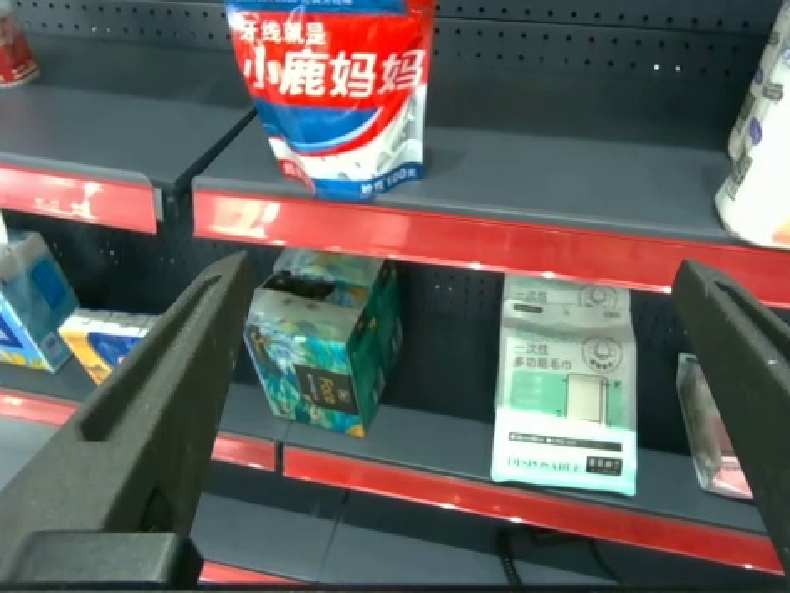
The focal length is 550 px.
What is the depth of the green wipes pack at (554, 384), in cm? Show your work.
Physical span ≈ 16.3 cm
Edges: (497, 381), (634, 390)
Span in pixels = √((634 − 497)² + (390 − 381)²) = 137 px
Depth = focal length × physical span / span in pixels = 550 × 16.3 / 137 = 65.4 cm
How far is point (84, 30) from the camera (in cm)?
65.0
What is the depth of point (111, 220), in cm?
43.7
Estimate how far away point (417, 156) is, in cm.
42.4
